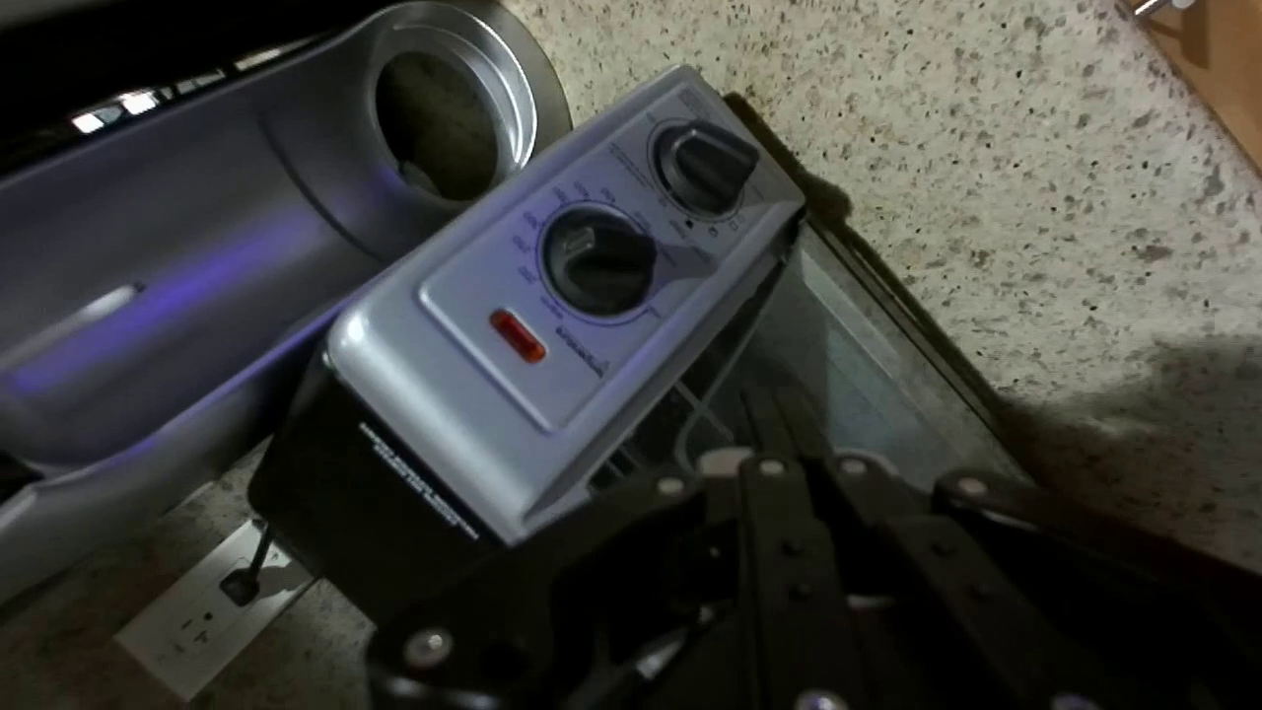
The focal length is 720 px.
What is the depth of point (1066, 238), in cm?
29.4
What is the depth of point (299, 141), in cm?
37.7
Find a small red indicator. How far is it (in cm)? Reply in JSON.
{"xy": [506, 323], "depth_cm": 22.2}
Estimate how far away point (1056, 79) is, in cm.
26.4
